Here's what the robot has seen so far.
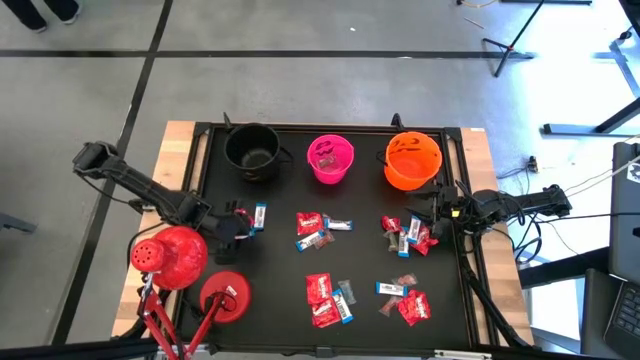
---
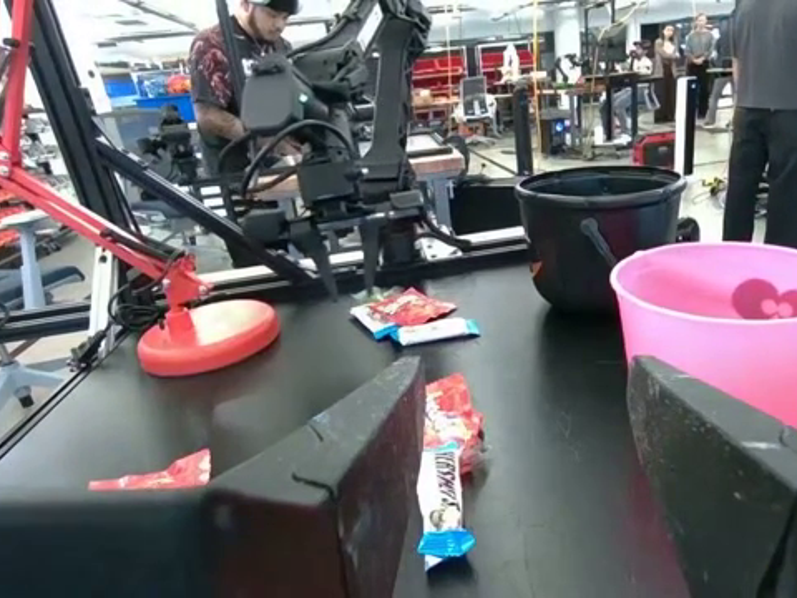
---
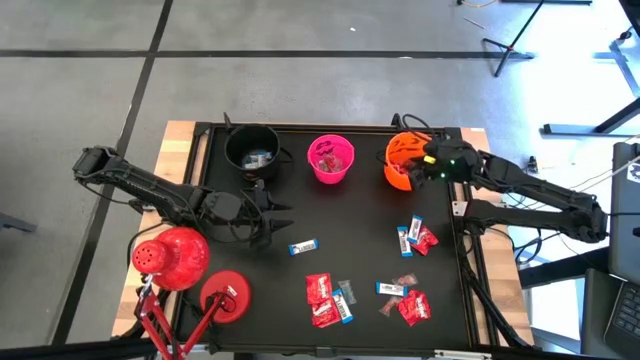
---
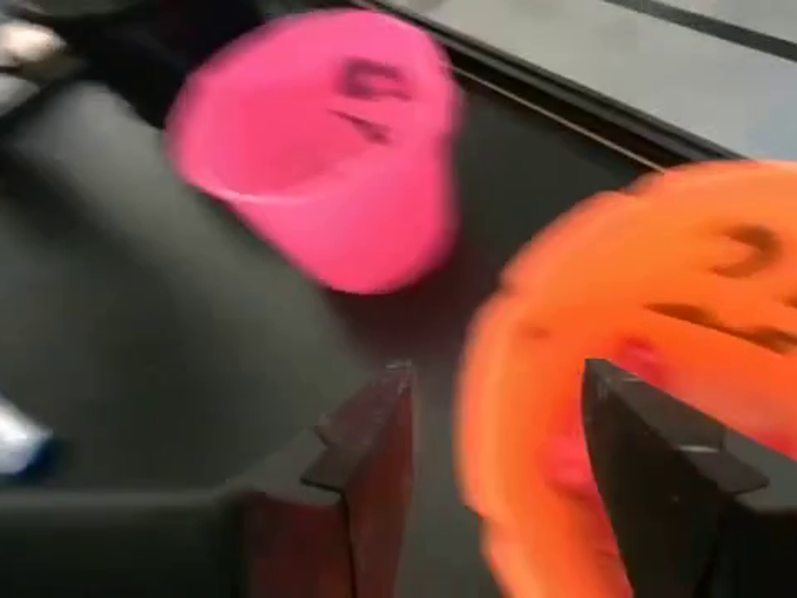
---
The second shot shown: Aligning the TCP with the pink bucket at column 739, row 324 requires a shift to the right.
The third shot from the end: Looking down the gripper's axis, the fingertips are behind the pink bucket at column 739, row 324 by 16.3 centimetres.
